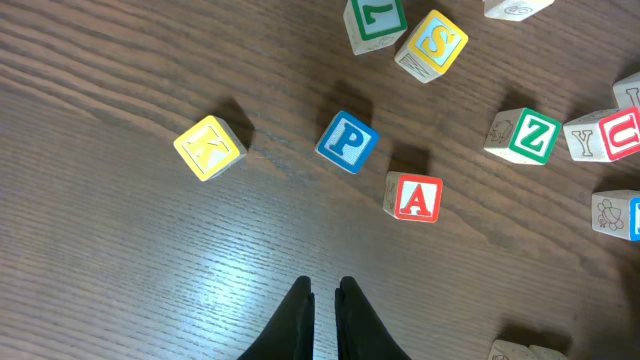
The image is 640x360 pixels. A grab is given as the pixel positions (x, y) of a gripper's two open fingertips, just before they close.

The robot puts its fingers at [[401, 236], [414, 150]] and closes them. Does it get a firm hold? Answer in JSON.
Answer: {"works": true}

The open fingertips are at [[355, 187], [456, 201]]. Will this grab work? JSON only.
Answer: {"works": true}

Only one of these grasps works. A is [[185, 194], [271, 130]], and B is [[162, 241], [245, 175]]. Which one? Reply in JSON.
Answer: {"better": "A", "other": "slips"}

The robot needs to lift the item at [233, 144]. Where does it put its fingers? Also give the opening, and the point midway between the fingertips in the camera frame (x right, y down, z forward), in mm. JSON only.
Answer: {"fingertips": [[185, 171], [249, 125]], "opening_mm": 54, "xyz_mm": [-71, -22, 220]}

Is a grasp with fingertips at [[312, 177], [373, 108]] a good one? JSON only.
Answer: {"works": true}

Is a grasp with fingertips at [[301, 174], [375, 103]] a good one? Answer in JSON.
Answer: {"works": true}

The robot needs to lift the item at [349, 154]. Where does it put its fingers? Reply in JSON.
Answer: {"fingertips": [[310, 122], [374, 163]]}

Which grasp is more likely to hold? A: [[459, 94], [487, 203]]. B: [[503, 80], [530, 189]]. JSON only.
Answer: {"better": "B", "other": "slips"}

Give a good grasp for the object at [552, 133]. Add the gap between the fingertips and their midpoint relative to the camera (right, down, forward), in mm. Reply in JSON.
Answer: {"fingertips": [[501, 187], [522, 87]], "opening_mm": 74, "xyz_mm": [137, -31, 234]}

